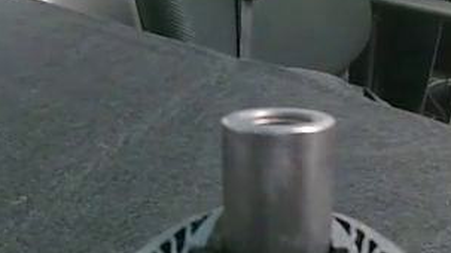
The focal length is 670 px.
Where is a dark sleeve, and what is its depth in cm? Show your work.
Location: (277, 197)
Edge pixels: (219, 220), (331, 222)
Apparent span = sqrt((331 - 219)^2 + (222 - 220)^2) = 112 px
True span: about 2.1 cm
Depth = focal length * true span / apparent span = 670 * 2.1 / 112 = 12.6 cm
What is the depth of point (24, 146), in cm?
36.2
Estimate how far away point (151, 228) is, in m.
0.316
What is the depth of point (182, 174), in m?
0.353
